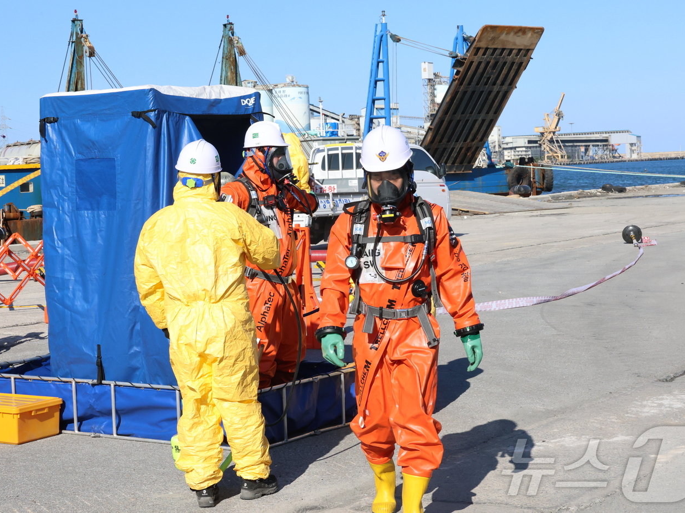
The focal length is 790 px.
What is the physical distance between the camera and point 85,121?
5.83 metres

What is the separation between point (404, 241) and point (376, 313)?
0.39 m

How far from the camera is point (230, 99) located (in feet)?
20.3

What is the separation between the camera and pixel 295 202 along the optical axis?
6.13 metres

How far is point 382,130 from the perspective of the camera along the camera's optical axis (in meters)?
3.99

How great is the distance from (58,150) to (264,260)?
2.39 metres

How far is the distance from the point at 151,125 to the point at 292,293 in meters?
1.58

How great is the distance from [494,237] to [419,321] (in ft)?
50.5

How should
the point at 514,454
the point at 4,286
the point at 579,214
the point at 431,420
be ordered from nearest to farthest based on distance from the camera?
the point at 431,420 → the point at 514,454 → the point at 4,286 → the point at 579,214

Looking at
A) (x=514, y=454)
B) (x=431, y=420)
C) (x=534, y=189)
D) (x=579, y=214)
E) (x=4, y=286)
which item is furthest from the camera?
(x=534, y=189)

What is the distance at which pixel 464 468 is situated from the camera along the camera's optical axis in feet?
15.6

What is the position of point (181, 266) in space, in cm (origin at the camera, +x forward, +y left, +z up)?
(425, 86, -6)

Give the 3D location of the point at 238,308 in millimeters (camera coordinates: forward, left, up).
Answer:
(4245, 558, -280)

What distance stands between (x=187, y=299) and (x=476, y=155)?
27775mm

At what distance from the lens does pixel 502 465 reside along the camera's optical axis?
4786 mm

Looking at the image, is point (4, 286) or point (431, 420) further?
point (4, 286)

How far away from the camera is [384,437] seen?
13.1 ft

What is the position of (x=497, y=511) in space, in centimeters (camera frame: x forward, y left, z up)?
(409, -80, -131)

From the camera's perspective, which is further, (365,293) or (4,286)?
(4,286)

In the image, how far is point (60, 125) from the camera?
19.5ft

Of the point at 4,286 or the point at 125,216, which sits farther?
the point at 4,286

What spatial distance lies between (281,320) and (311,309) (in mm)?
795

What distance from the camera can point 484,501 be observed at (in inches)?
167
